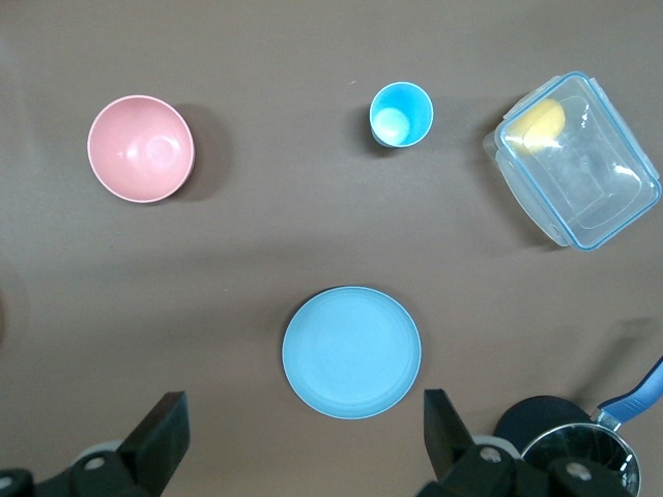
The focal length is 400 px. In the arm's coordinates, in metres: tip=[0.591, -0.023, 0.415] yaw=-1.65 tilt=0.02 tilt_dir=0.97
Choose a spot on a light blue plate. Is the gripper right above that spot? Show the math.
Light blue plate: pixel (352, 352)
Going straight down, the gripper lands at: (328, 260)
Offset right in the picture ~ 0.035 m
Offset up in the picture ~ -0.139 m
Picture right, in the arm's axes = (cos(yaw), sin(yaw)) = (cos(-1.65), sin(-1.65)) = (-0.079, -0.997)
Picture up, in the arm's axes = (-sin(yaw), cos(yaw)) = (0.997, -0.079)
Move = offset right * picture right + offset up * picture up = 0.035 * (-0.079, -0.997) + (-0.139) * (0.997, -0.079) = (-0.141, -0.024) m
Goal = tip + move = (0.591, -0.023) + (-0.141, -0.024) = (0.450, -0.047) m
Length of the move = sqrt((-0.141)**2 + (-0.024)**2) = 0.143 m
Lined up (within 0.02 m)? 0.143 >= 0.02, so no
